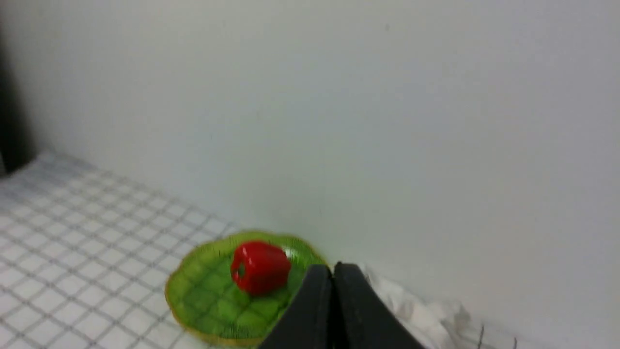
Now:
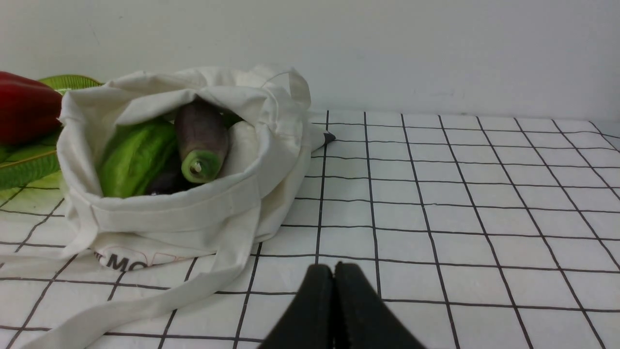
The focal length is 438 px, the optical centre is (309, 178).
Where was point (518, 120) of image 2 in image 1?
out of view
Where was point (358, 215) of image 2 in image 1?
out of view
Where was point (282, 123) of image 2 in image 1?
out of view
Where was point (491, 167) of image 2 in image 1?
out of view
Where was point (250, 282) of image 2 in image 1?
out of view
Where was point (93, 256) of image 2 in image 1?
out of view
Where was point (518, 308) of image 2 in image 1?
on the gripper
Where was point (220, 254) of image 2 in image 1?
out of view
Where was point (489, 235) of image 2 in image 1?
out of view
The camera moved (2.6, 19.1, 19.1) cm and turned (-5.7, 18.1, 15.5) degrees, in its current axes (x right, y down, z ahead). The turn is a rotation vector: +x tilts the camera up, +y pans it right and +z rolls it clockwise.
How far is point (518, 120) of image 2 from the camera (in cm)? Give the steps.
In image 1: out of view, so can't triangulate
Depth by eye ≈ 56.6 cm
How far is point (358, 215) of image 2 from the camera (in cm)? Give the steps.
In image 1: out of view, so can't triangulate
Depth by eye ≈ 38.7 cm
